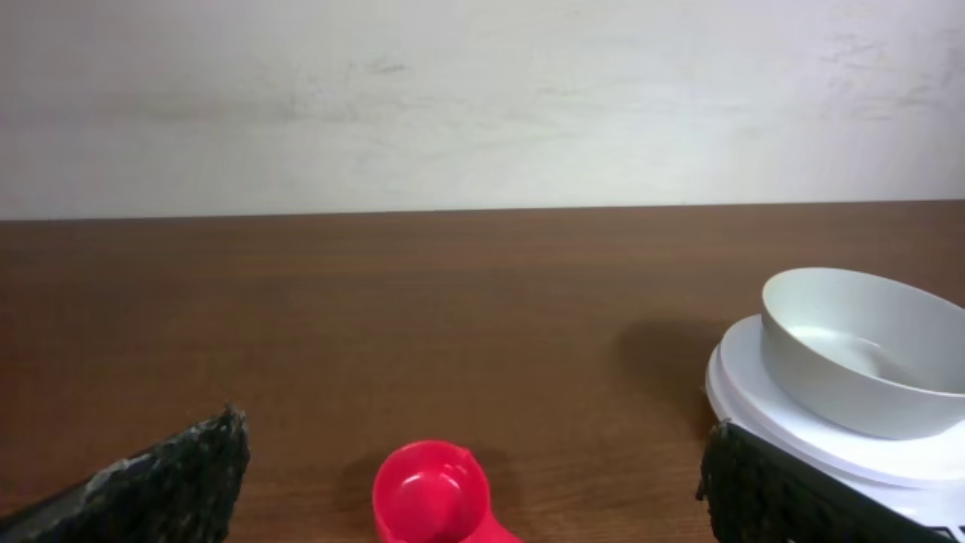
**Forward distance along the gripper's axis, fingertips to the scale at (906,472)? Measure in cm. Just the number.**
11.0

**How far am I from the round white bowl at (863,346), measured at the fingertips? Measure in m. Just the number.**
0.346

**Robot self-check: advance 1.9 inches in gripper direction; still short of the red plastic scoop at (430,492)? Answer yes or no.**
Yes.

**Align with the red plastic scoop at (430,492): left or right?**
left

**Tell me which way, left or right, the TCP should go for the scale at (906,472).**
right

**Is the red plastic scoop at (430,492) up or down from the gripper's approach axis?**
down

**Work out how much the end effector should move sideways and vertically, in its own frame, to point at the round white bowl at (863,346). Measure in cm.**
right by 25.6, then down by 11.6

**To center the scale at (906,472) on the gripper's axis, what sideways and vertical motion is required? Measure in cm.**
right by 22.0, then down by 13.2

